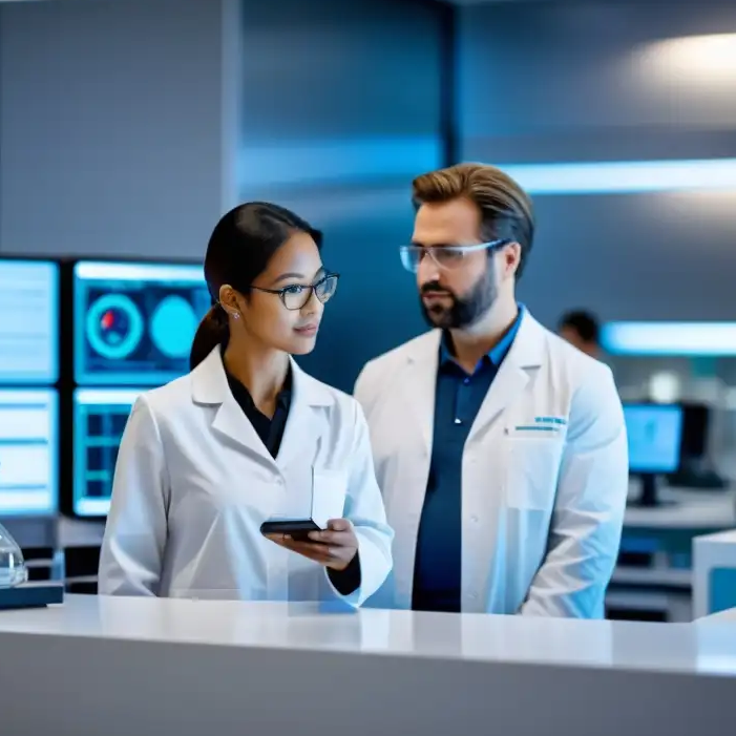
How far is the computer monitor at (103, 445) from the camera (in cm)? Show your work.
Opposite edges: (105, 388), (103, 517)
Actual size ≈ 33.9 cm
Size in pixels = √((105 − 103)² + (517 − 388)²) = 129 px
Focal length ≈ 1460 px
Distance from the camera = focal length × actual size / size in pixels = 1460 × 33.9 / 129 = 383.7 cm
